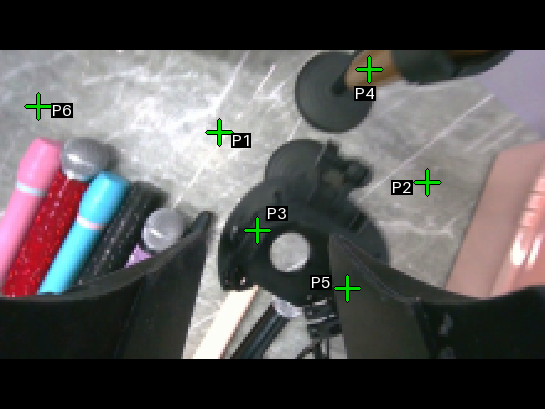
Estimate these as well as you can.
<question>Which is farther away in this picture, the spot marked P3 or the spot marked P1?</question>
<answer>The spot marked P1</answer>
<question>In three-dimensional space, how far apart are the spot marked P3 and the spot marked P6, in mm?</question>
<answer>393 mm</answer>
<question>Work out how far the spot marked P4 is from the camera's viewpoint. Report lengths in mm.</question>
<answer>200 mm</answer>
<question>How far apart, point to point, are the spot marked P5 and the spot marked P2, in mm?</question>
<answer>362 mm</answer>
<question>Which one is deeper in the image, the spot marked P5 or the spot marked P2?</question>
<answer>The spot marked P2</answer>
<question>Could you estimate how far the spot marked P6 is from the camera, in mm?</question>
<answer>372 mm</answer>
